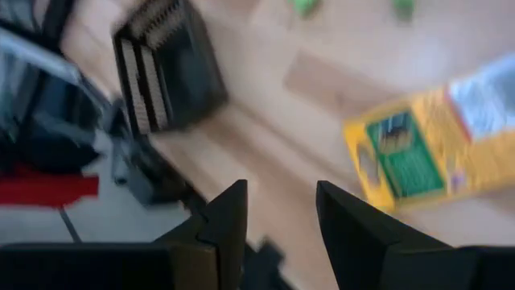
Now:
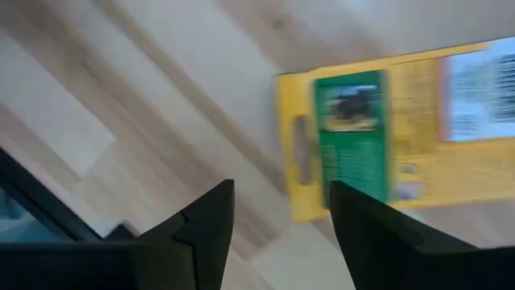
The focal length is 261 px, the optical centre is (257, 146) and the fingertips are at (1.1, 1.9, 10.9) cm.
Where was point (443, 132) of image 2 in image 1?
[468, 136]
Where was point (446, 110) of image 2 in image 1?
[463, 121]
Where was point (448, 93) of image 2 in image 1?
[460, 110]
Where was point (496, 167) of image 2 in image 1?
out of view
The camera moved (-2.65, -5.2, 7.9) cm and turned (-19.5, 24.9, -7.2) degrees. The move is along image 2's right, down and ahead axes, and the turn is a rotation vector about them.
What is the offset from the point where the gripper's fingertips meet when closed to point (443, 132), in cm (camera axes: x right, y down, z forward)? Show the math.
In image 1: (468, 136)
Lens distortion: small
Without the rotation = (468, 136) rotated by (19.5, -24.9, 7.2) degrees = (333, 70)
Disparity in x = 333 - 443 = -110 px
Pixels from centre = 333 - 257 = 76 px
Depth = (focal length · move right - pixels from centre · move ahead) / disparity = (261 · (-2.65) - 76 · 7.9) / (-110) = (-691.65 - 600.4) / (-110) = -1292.05 / (-110) = 11.7 cm
Right of the camera = (x - centre x) · depth / focal length = (443 - 257) · 11.7 / 261 = 8.3 cm
Down from the camera = (y - centre y) · depth / focal length = (132 - 146) · 11.7 / 261 = -0.6 cm
Offset = (right, down, depth) - fingertips = (8.3, -0.6, 11.7) - (1.1, 1.9, 10.9) = (7.2, -2.5, 0.8) cm
Between the fingers? no
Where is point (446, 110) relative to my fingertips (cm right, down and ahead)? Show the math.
In image 1: (463, 121)
Lens distortion: small
Without the rotation = (463, 121) rotated by (19.5, -24.9, 7.2) degrees = (333, 56)
Disparity in x = 333 - 446 = -113 px
Pixels from centre = 333 - 257 = 76 px
Depth = (focal length · move right - pixels from centre · move ahead) / disparity = (261 · (-2.65) - 76 · 7.9) / (-113) = (-691.65 - 600.4) / (-113) = -1292.05 / (-113) = 11.4 cm
Right of the camera = (x - centre x) · depth / focal length = (446 - 257) · 11.4 / 261 = 8.3 cm
Down from the camera = (y - centre y) · depth / focal length = (110 - 146) · 11.4 / 261 = -1.6 cm
Offset = (right, down, depth) - fingertips = (8.3, -1.6, 11.4) - (1.1, 1.9, 10.9) = (7.2, -3.5, 0.5) cm
Between the fingers? no
